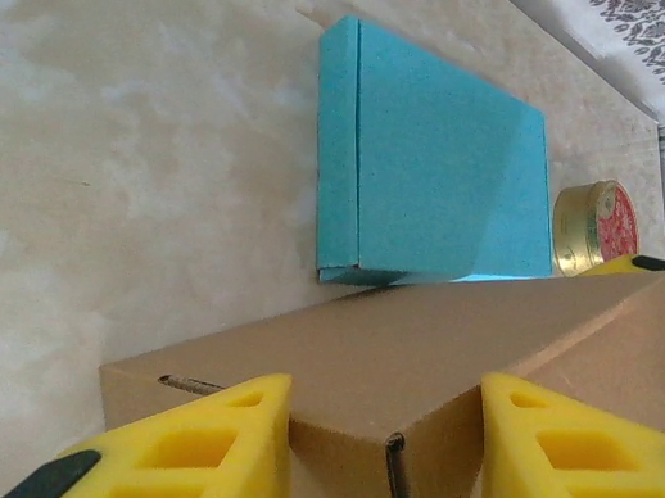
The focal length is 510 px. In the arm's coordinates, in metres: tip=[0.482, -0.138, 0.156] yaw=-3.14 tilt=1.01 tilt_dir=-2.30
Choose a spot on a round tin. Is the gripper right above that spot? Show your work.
Round tin: at (597, 227)
Spot straight below the gripper: (384, 401)
Offset right in the image ≈ 0.350 m
Offset up in the image ≈ 0.099 m
Image right, in the arm's axes = (cos(yaw), sin(yaw)) = (cos(-3.14), sin(-3.14)) = (-1.000, -0.002)
Image up, in the arm's axes = (-sin(yaw), cos(yaw)) = (0.002, -1.000)
Move = offset right · image right + offset up · image up = 0.350 · (-1.000, -0.002) + 0.099 · (0.002, -1.000) = (-0.350, -0.100) m
New position = tip + move = (0.482, -0.138) + (-0.350, -0.100) = (0.132, -0.238) m
Distance to move = √((-0.350)² + (-0.100)²) = 0.364 m
Lined up (within 0.02 m)? 0.364 ≥ 0.02, so no
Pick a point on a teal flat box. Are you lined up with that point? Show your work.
Teal flat box: at (440, 175)
Spot straight below the gripper: (384, 401)
Offset right in the image ≈ 0.151 m
Offset up in the image ≈ 0.101 m
Image right, in the arm's axes = (cos(yaw), sin(yaw)) = (cos(-3.14), sin(-3.14)) = (-1.000, -0.002)
Image up, in the arm's axes = (-sin(yaw), cos(yaw)) = (0.002, -1.000)
Move = offset right · image right + offset up · image up = 0.151 · (-1.000, -0.002) + 0.101 · (0.002, -1.000) = (-0.151, -0.101) m
New position = tip + move = (0.482, -0.138) + (-0.151, -0.101) = (0.331, -0.239) m
Distance to move = √((-0.151)² + (-0.101)²) = 0.182 m
Lined up (within 0.02 m)? 0.182 ≥ 0.02, so no
